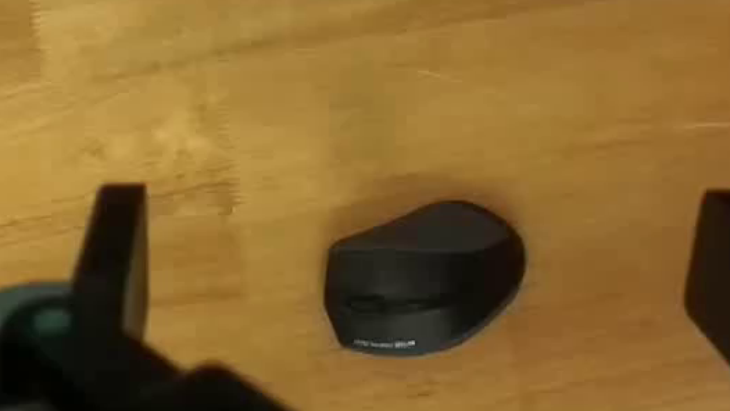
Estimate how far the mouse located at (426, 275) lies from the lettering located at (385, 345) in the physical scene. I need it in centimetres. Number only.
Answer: 4
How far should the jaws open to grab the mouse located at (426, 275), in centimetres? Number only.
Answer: 7
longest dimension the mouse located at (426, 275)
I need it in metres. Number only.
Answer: 0.10
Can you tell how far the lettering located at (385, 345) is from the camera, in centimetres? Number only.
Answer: 50
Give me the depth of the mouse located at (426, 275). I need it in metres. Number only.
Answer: 0.49
